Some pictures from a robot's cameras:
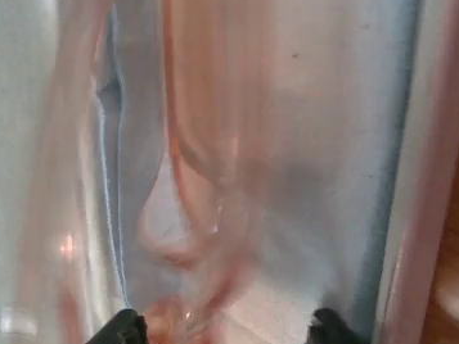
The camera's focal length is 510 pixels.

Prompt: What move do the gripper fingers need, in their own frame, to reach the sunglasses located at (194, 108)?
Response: 0.007 m to the left, 0.033 m up, 0.029 m forward

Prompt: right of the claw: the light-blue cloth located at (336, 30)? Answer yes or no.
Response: yes

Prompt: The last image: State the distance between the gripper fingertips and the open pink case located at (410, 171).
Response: 0.044 m

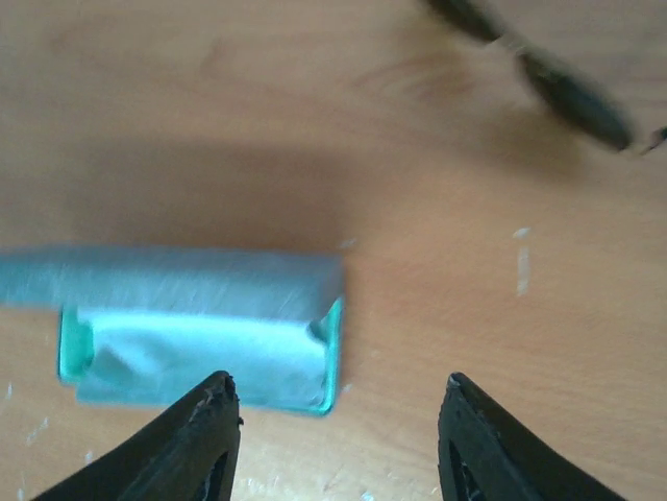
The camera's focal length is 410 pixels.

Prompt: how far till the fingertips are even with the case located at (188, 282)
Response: 0.055 m

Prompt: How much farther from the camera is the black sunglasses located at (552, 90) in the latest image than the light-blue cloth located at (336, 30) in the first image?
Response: 0.089 m

